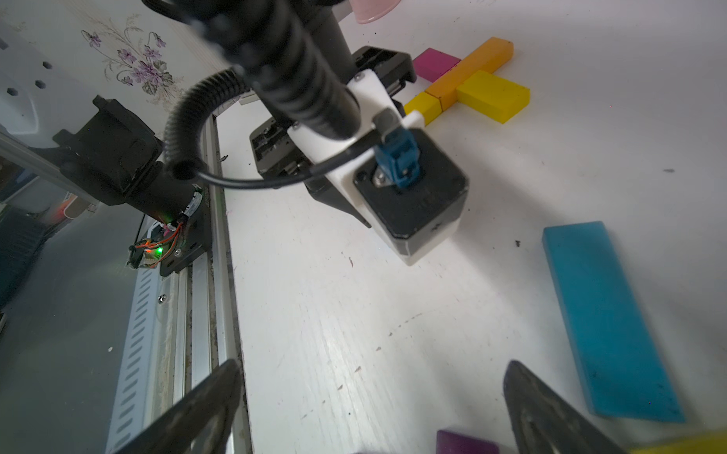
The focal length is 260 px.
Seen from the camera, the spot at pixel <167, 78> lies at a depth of 52.9 cm.
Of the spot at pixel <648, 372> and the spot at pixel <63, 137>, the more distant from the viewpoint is the spot at pixel <63, 137>.
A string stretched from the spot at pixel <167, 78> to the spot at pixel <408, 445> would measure 69.1 cm.
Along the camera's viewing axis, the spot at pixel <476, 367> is 15.2 cm out.
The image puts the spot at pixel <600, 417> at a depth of 12.2 cm.
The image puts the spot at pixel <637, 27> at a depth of 22.3 cm.
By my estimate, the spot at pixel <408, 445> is 14.7 cm from the camera.
